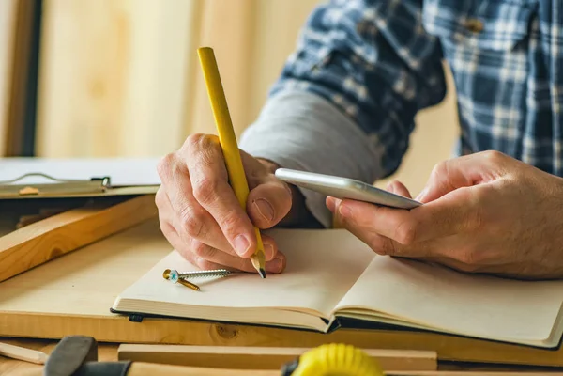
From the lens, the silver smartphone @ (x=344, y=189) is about eight hundred twenty-three millimetres away.
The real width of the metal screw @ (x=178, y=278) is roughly eight millimetres.
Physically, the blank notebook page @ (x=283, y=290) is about two hundred millimetres in length.
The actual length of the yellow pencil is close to one hundred ninety-seven millimetres.
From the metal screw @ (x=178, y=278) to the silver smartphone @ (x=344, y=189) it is one hundred fifty-six millimetres.
